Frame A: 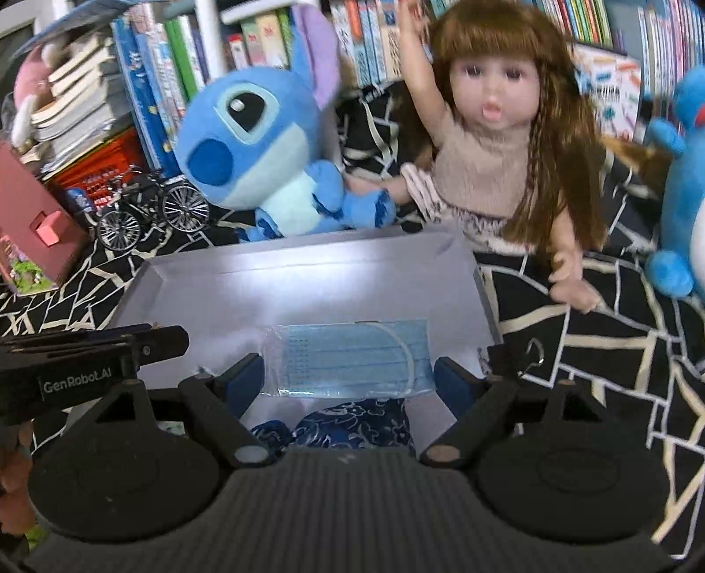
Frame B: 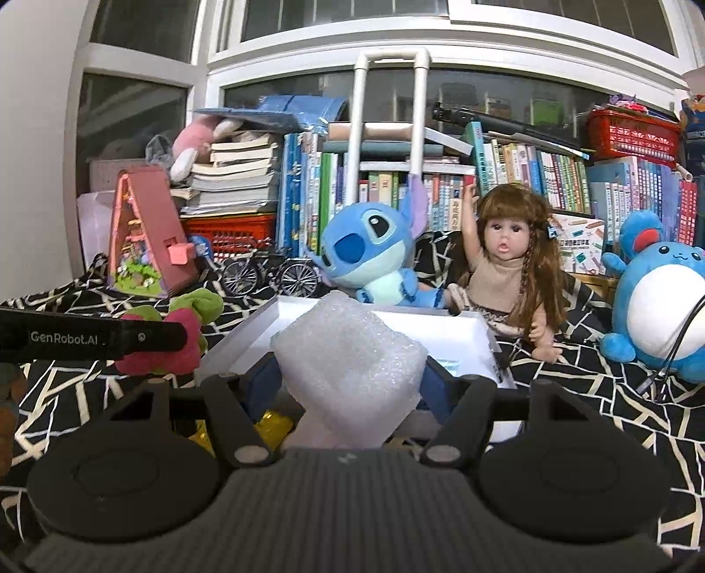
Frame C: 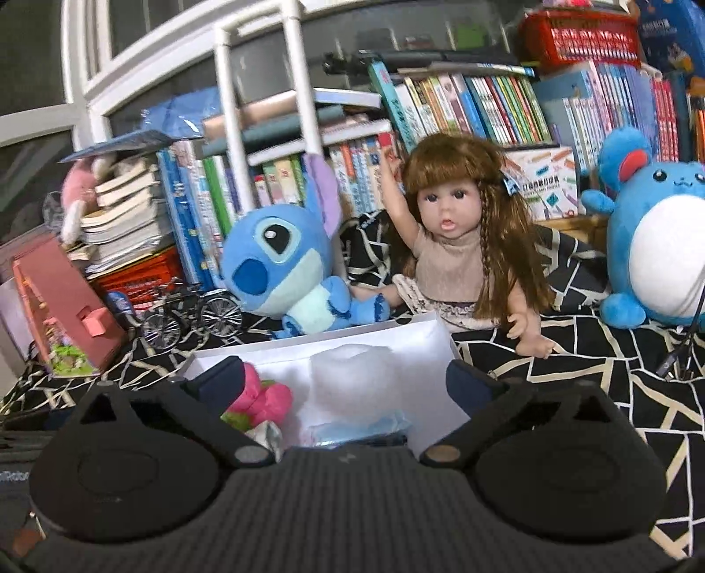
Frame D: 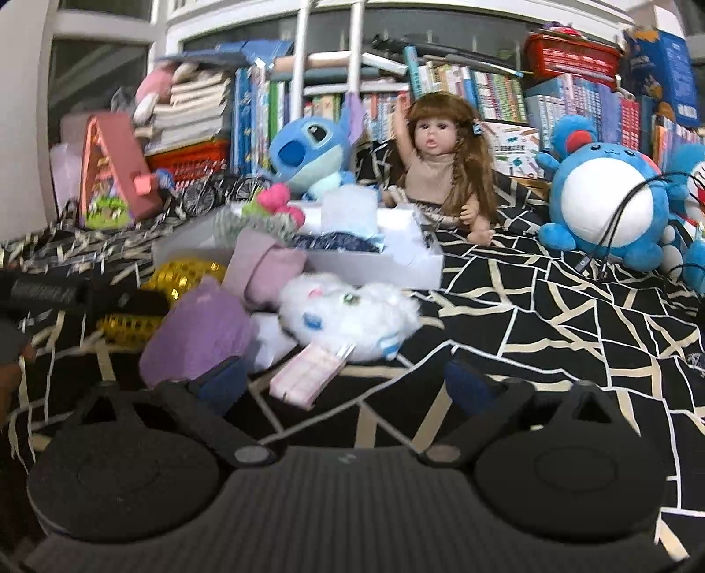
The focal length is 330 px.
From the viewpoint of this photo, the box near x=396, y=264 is 29 cm away.
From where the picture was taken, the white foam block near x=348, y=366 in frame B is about 14 cm away.
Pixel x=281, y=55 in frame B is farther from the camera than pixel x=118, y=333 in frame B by 60 cm.
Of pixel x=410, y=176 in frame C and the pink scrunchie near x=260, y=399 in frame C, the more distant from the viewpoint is pixel x=410, y=176 in frame C.
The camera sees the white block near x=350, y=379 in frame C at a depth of 29 cm.
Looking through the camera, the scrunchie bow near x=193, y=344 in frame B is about 20 cm away.
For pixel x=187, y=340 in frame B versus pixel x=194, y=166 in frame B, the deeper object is pixel x=194, y=166 in frame B.
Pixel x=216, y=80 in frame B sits 80 cm from the camera.
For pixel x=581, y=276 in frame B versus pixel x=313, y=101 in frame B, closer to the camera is pixel x=581, y=276 in frame B.
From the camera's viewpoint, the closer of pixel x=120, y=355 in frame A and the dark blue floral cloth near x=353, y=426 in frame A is pixel x=120, y=355 in frame A.
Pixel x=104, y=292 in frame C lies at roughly 51 cm from the camera.
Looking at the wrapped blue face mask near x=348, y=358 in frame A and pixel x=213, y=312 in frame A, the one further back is pixel x=213, y=312 in frame A.
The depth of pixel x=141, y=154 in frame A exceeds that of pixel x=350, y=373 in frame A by 20 cm.
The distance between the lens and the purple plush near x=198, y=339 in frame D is 16 cm.
